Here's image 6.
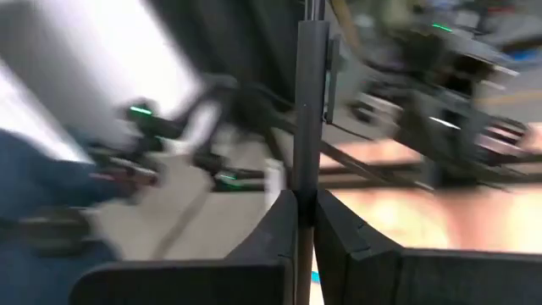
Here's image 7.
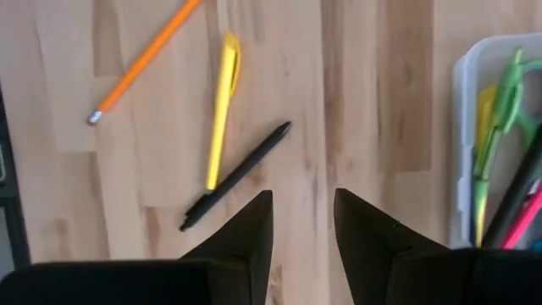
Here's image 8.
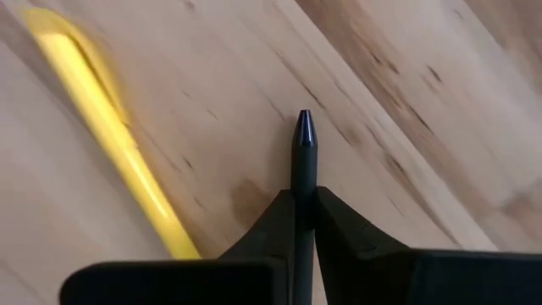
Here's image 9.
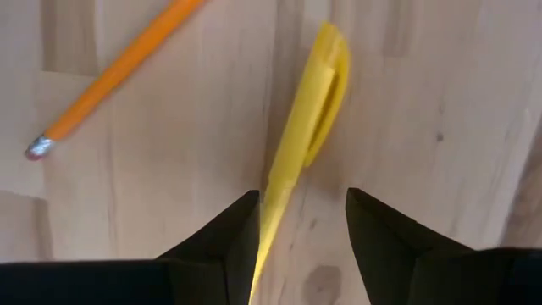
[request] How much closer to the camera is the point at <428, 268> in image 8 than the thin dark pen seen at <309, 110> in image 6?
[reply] 6 cm
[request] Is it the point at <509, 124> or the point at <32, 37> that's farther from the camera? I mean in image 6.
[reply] the point at <32, 37>
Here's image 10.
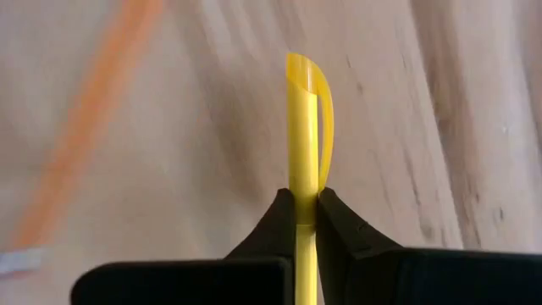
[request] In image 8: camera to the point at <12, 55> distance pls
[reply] roughly 7 cm
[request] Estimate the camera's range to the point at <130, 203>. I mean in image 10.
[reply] roughly 13 cm
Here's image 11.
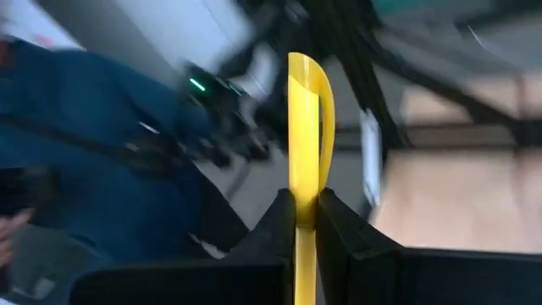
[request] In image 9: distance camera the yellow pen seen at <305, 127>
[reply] roughly 10 cm
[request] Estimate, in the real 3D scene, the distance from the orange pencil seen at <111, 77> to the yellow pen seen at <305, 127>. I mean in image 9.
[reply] roughly 9 cm
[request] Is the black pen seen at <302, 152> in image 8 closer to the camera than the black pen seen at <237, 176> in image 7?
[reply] yes
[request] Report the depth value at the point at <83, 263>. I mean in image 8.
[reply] roughly 8 cm
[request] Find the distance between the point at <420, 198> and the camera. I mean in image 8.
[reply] roughly 8 cm
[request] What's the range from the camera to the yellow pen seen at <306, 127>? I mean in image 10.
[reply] roughly 10 cm
